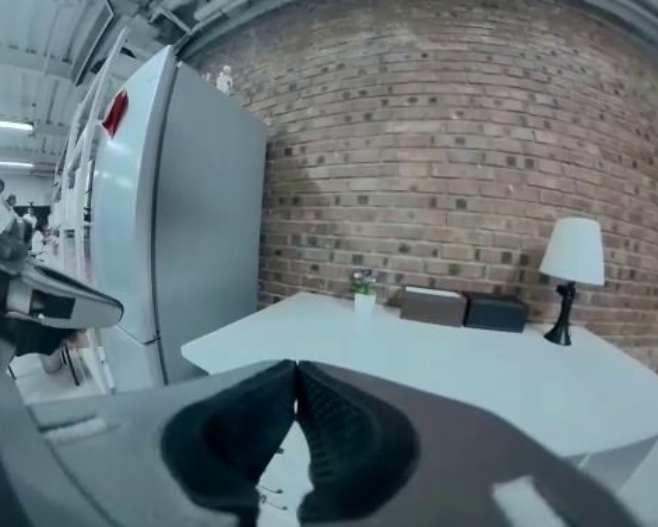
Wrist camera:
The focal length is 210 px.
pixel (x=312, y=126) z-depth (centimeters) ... 84.0
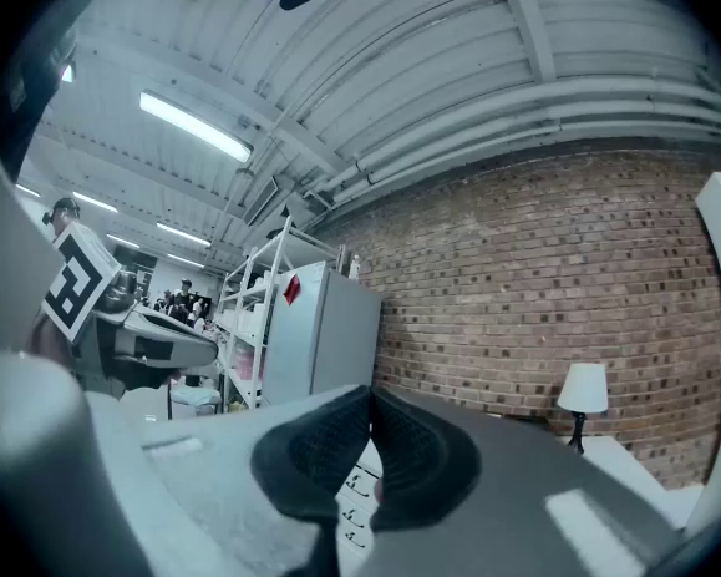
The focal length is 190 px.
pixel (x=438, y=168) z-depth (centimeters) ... 135.1
